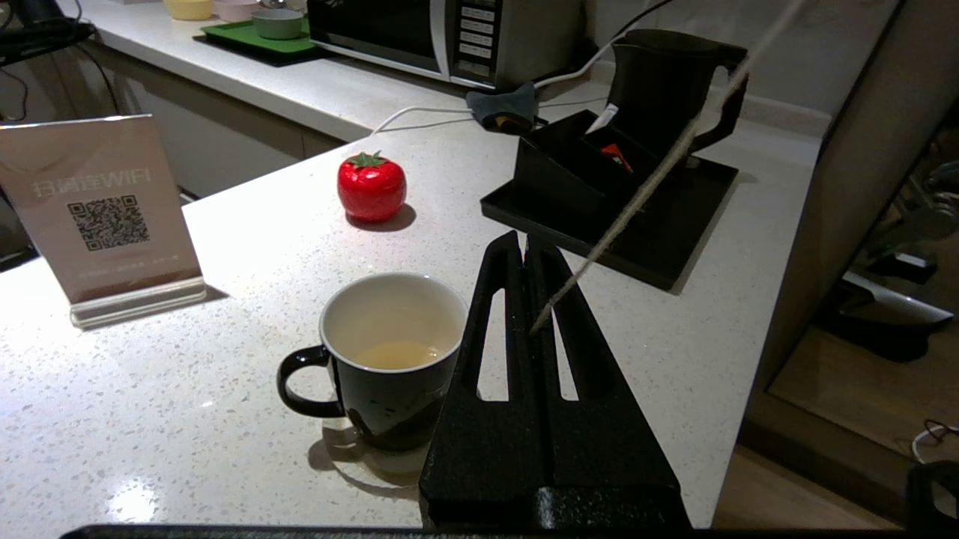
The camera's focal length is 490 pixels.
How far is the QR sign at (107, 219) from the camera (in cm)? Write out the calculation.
Actual span ≈ 4.1 cm
Opposite edges: (104, 198), (112, 247)
Span in the image = √((112 − 104)² + (247 − 198)²) = 50 px
Depth = focal length × actual span / span in the image = 490 × 4.1 / 50 = 40.2 cm
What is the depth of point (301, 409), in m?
0.314
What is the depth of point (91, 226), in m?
0.385
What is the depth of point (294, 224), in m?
0.551
